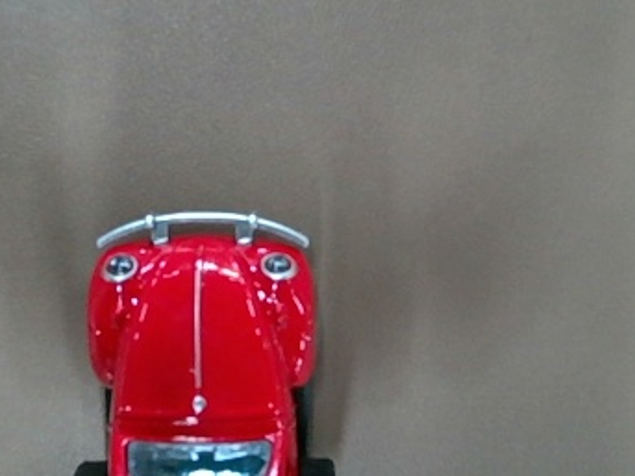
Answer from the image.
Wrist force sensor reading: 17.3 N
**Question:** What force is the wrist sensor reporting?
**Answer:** The wrist sensor is reporting a force of 17.3 N.

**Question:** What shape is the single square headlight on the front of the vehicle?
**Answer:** There are two headlights, and they're round.

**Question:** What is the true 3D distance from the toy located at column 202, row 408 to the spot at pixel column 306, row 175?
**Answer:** around 5.4 cm

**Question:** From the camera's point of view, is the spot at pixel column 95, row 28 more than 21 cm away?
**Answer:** nope

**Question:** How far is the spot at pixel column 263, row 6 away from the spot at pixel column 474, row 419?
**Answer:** around 10.3 cm

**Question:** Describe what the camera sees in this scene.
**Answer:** A shiny red toy car with a silver front bumper is seen from above, with its rear cut off by the bottom edge of the picture. It sits on a plain grey-brown surface, and the rest of the view is empty.

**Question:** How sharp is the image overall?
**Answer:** Slightly soft and grainy.

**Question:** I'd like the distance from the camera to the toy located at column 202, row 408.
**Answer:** around 12.7 cm

